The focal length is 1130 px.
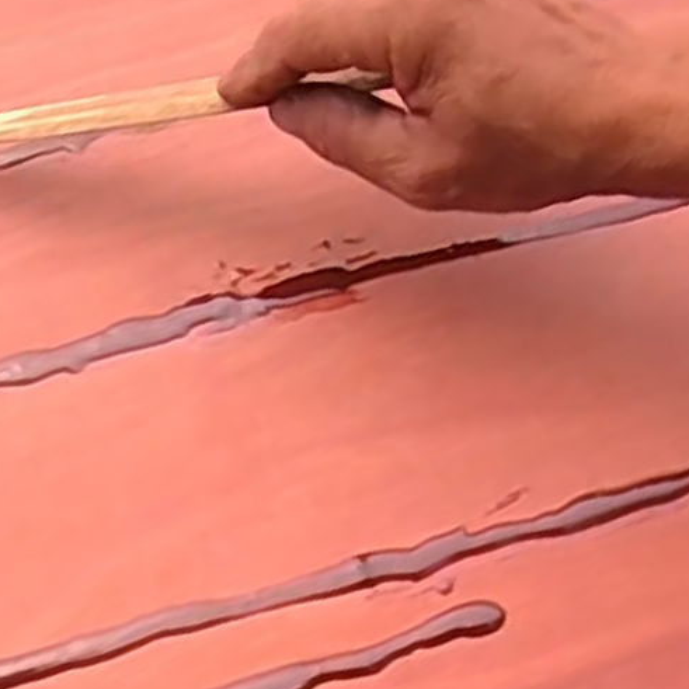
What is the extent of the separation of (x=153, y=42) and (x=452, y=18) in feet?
0.578

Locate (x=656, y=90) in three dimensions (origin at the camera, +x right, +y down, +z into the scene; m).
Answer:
(0.091, -0.074, 0.322)

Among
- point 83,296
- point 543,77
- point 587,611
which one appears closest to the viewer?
point 543,77

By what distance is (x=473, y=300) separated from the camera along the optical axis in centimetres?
40.6

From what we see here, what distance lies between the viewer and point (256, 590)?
355 millimetres

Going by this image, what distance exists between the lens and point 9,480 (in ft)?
1.206

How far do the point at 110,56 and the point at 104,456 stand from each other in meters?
0.174

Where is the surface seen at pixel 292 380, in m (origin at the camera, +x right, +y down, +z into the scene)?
(-0.018, 0.012, 0.387)

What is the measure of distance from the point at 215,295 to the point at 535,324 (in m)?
0.116

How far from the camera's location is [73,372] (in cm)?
38.7

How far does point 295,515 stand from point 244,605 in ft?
0.105

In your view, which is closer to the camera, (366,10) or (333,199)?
(366,10)

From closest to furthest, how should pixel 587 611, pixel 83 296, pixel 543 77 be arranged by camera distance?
pixel 543 77 → pixel 587 611 → pixel 83 296

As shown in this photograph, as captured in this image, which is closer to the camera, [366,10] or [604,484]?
[366,10]

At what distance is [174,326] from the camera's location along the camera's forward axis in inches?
15.73

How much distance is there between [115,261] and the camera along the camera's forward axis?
0.410 meters

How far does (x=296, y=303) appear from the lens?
1.327 feet

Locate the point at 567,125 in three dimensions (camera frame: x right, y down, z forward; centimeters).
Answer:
(6.4, -6.3, 32.0)

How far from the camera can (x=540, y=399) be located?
0.391m

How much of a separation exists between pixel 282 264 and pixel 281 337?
0.032 m

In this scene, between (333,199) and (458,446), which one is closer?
(458,446)

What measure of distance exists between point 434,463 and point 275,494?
0.175ft

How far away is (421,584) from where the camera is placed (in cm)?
35.8
